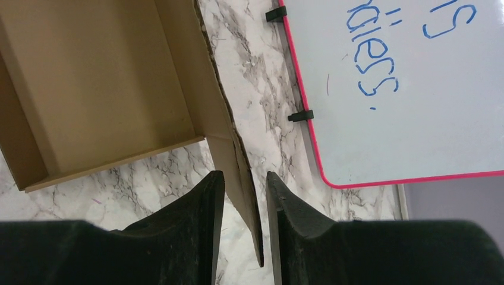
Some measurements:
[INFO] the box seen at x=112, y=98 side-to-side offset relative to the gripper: Left by 17.0 cm
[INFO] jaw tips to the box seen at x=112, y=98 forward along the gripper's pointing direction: 16.8 cm
